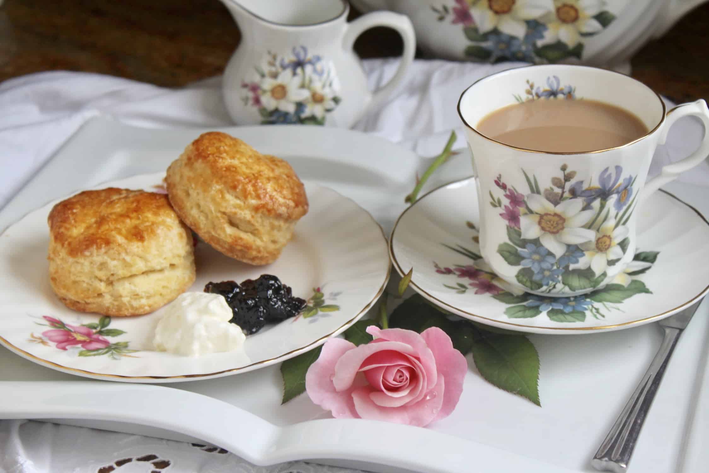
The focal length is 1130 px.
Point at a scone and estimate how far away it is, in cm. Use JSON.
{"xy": [119, 252], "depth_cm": 46.9}
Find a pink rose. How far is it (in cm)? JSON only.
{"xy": [389, 376], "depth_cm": 41.5}
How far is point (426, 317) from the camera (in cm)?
47.1
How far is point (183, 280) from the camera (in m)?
0.491
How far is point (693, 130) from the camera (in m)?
0.614
